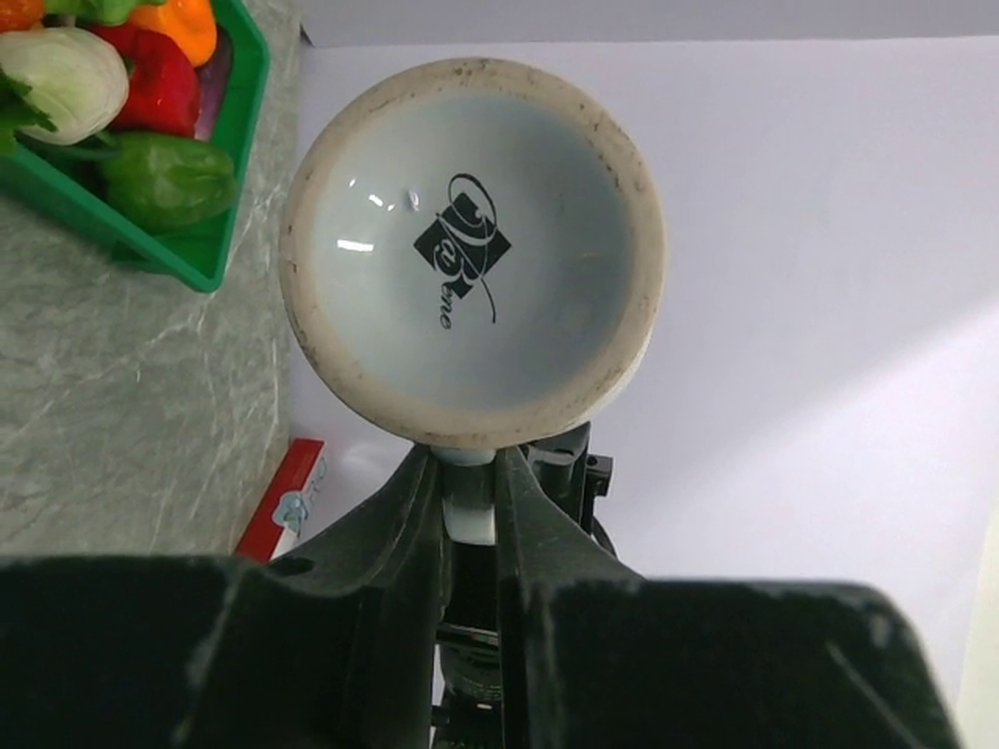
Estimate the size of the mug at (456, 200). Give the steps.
Actual size ≈ 6.6 cm
Edges: (416, 67), (529, 441)
Size in the image = √((529 − 416)² + (441 − 67)²) = 391 px
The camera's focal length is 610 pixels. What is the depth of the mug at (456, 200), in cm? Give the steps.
Depth = focal length × actual size ÷ size in the image = 610 × 6.6 ÷ 391 = 10.3 cm
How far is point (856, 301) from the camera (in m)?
0.732
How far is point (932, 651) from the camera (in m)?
0.787
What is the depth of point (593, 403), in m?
0.106
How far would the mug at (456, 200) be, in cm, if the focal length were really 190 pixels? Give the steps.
Depth = focal length × actual size ÷ size in the image = 190 × 6.6 ÷ 391 = 3.2 cm
